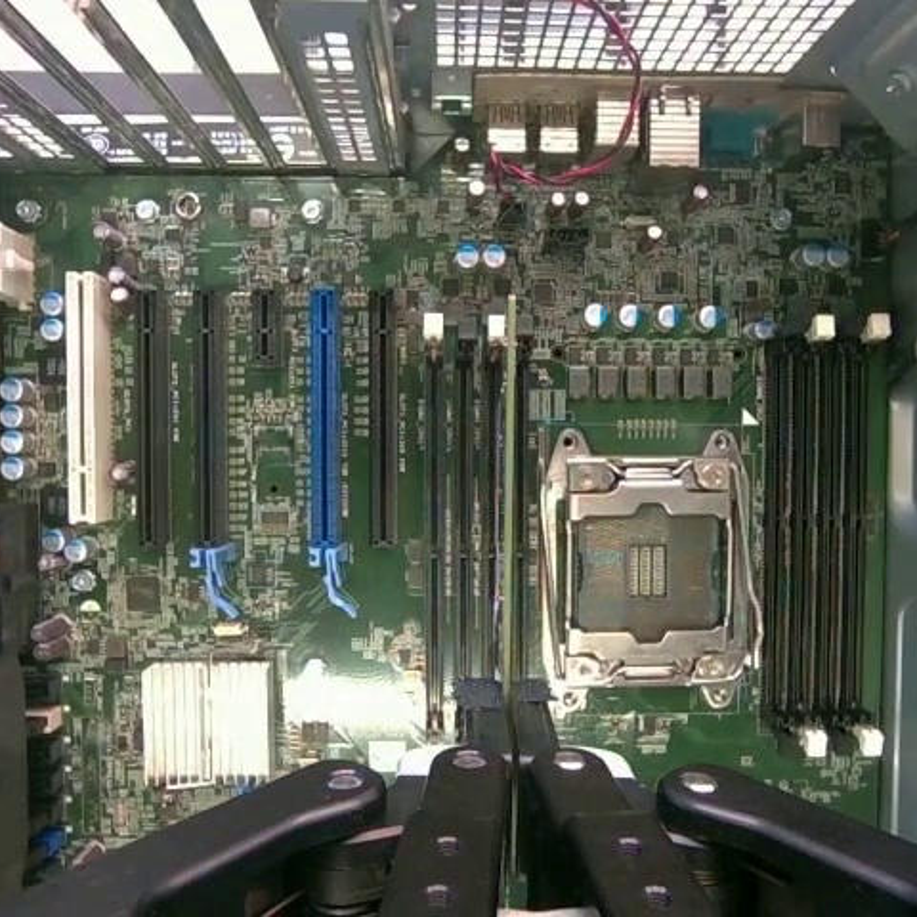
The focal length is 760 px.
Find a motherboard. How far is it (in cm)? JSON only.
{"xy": [379, 444], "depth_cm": 27.0}
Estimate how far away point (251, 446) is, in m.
0.273
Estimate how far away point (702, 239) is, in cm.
27.7
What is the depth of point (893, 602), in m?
0.280
